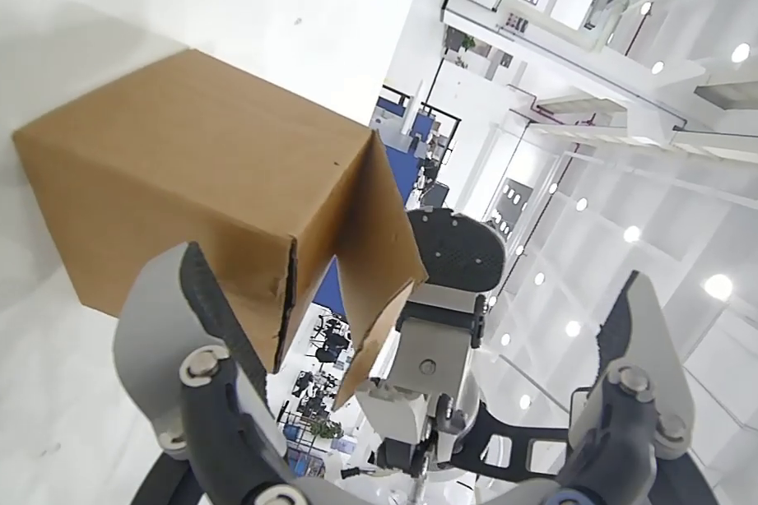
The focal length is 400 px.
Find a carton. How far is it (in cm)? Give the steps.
Location: (181, 186)
Edges: (23, 126), (403, 293)
Size in pixels = sqrt((403 - 23)^2 + (293 - 126)^2) = 415 px
Physical size ≈ 11.5 cm
Depth = focal length * physical size / size in pixels = 400 * 11.5 / 415 = 11.1 cm
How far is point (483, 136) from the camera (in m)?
8.429
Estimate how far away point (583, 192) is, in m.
9.273
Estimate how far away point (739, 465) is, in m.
6.669
